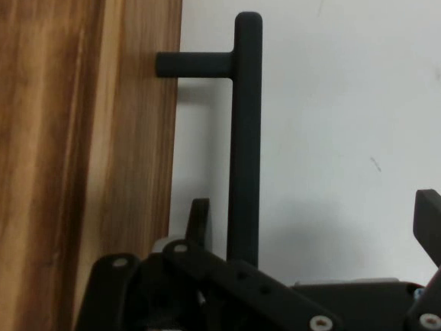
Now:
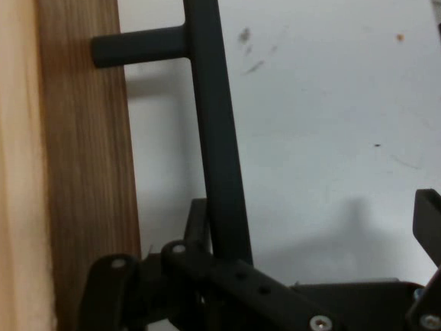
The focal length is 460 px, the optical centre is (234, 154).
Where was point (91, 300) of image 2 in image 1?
on the gripper
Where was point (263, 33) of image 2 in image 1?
out of view
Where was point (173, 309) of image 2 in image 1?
moved
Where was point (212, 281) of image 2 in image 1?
on the gripper
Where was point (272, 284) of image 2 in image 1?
on the gripper
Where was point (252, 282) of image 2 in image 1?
on the gripper
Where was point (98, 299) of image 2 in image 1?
on the gripper
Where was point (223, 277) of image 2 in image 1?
on the gripper
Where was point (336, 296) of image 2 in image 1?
on the gripper
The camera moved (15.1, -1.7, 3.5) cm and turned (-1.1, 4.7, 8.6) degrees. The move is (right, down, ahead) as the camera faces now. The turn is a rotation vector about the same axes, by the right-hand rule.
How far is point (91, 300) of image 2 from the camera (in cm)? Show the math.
In image 1: it moves with the camera, so can't triangulate
Estimated depth ≈ 11.0 cm
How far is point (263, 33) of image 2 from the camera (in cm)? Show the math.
In image 1: out of view, so can't triangulate
Estimated depth ≈ 23.4 cm
